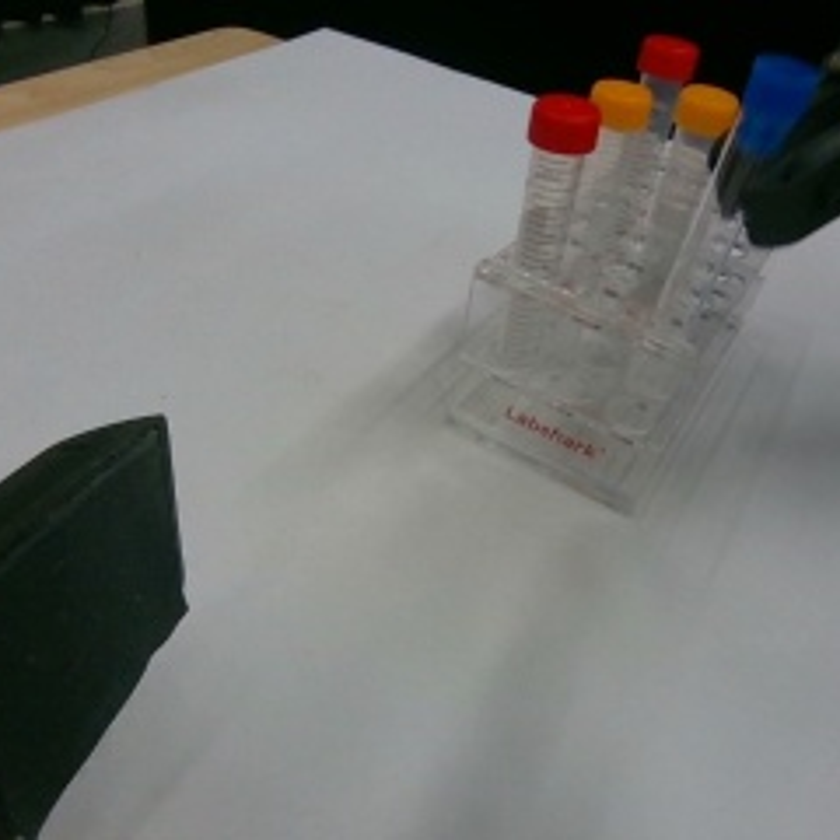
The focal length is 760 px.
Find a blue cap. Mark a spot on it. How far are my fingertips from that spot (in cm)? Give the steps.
Where the fingertips would meet: at (533, 471), depth ≈ 11.4 cm
Blue cap: at (785, 78), depth ≈ 18.7 cm
Ahead = object depth - fingertip depth = 18.7 - 11.4 = 7.3 cm
Right of the fingertips ≈ 6.9 cm
Down from the fingertips ≈ -9.2 cm
Total distance = √(ahead² + right² + down²) = √(7.3² + 6.9² + (-9.2)²) = 13.6 cm
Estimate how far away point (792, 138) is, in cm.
21.1
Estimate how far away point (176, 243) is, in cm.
37.0
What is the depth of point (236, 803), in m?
0.188
